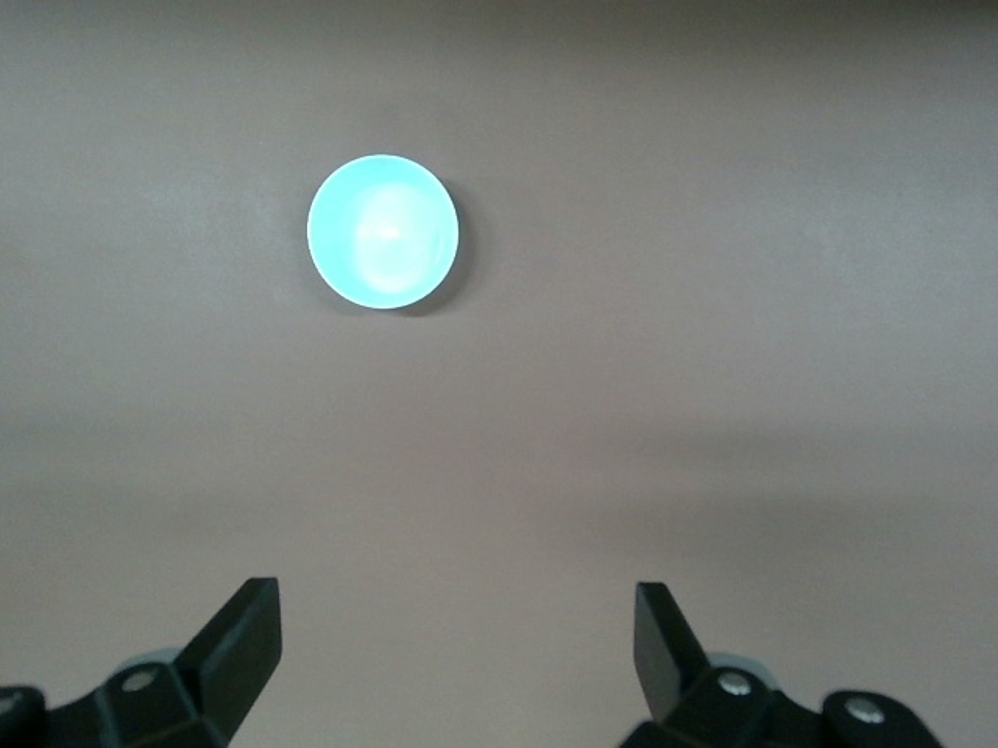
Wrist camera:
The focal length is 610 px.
**Question:** What advance is still needed to bring the fingertips level with the light blue bowl near 385,232? Report lengths in inches. Leave out the unit.
**Answer:** 14.5

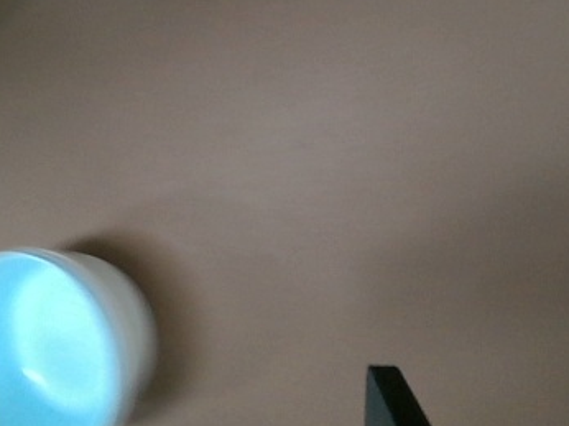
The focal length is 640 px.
**Question:** What advance is still needed to bring the fingertips level with the blue bowl near 46,357? Report lengths in inches. Leave out the unit.
**Answer:** 8.7

